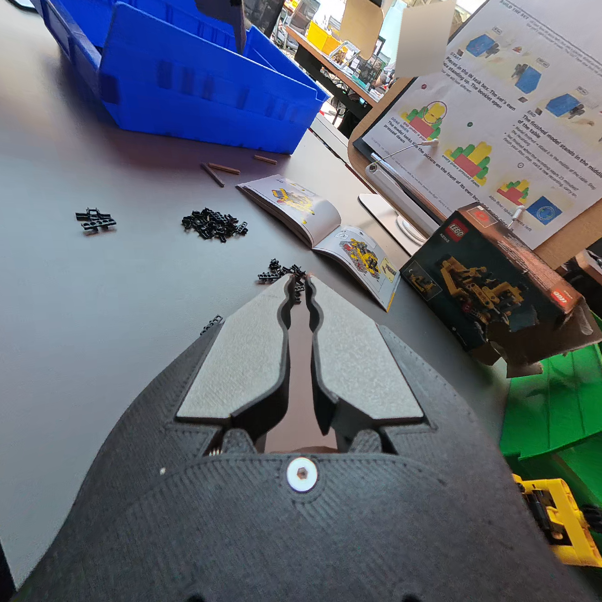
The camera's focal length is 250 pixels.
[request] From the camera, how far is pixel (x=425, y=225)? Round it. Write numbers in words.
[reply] Thirty-six centimetres.
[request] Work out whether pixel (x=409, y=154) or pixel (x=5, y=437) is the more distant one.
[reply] Pixel (x=409, y=154).
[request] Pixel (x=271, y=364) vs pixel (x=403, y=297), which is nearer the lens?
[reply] Pixel (x=271, y=364).
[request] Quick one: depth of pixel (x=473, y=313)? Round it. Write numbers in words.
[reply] Thirty-one centimetres.
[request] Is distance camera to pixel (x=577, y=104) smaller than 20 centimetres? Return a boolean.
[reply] False
